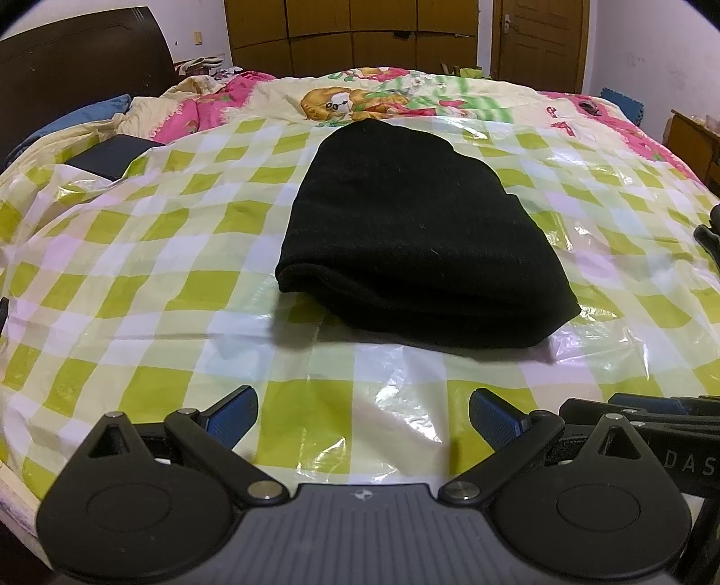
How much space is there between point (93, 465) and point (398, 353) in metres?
0.178

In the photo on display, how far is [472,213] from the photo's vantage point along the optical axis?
0.242 m

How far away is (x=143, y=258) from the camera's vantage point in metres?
0.309

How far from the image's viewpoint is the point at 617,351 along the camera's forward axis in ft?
0.647

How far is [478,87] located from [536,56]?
2018mm

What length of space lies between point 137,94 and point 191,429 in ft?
4.492

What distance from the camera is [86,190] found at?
415 millimetres

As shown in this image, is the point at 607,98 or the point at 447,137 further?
the point at 607,98

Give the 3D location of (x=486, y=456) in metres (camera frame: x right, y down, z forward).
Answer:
(0.068, 0.076, 0.159)

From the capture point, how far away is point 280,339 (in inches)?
8.82

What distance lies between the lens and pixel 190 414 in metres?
0.093

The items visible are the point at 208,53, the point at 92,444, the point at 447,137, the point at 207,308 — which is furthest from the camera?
the point at 208,53

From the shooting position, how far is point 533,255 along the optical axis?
0.660 ft

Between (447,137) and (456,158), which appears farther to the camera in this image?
(447,137)

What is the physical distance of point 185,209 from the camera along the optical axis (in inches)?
14.37

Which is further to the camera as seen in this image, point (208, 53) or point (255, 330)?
point (208, 53)

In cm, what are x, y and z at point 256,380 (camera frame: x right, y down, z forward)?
(-6.6, 4.2, 20.3)

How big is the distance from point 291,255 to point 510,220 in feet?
0.545

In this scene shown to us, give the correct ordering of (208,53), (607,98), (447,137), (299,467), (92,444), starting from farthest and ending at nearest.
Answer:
(607,98), (208,53), (447,137), (299,467), (92,444)

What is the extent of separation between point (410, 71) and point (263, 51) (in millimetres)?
1427

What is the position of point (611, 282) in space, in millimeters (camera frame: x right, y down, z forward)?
(249, -31, 262)

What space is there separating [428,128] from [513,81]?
7.951 feet

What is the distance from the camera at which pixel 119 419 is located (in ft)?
0.247
